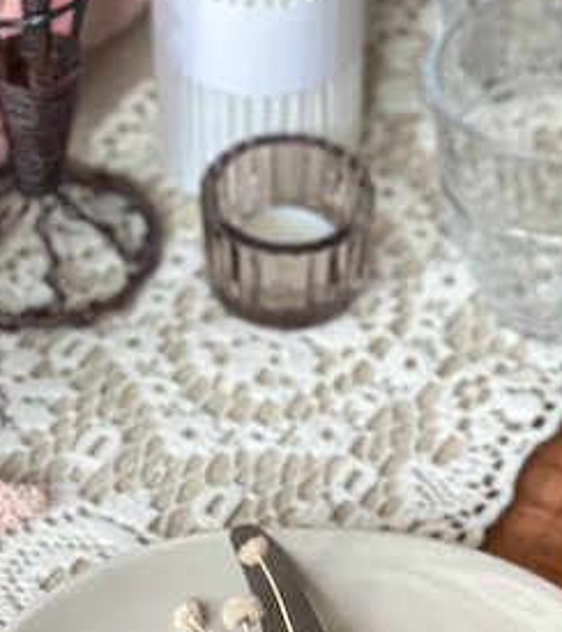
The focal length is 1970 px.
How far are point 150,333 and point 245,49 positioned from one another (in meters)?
0.14

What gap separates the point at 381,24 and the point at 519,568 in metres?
0.38

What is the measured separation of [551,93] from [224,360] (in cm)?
23

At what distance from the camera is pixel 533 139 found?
968 millimetres

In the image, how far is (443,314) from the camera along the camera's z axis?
90 centimetres

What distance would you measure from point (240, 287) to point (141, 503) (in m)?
0.12

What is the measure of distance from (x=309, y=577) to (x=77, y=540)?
0.34ft

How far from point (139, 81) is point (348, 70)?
125 millimetres

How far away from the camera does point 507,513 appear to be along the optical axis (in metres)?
0.82

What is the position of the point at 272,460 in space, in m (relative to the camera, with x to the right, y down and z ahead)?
(0.00, 0.06, 0.83)

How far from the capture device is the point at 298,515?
814mm

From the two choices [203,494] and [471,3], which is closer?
[203,494]

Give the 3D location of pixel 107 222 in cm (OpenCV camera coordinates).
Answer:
(-8, -4, 94)

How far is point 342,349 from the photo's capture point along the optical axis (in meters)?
0.88

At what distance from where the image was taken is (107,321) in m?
0.89

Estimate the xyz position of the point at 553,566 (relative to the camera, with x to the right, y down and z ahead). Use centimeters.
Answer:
(11, 10, 80)

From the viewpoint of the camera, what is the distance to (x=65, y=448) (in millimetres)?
838

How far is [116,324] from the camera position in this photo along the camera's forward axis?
894mm

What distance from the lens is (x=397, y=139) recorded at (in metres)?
0.99

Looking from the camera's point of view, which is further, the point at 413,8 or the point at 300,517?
the point at 413,8

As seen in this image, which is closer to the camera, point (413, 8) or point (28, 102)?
point (28, 102)
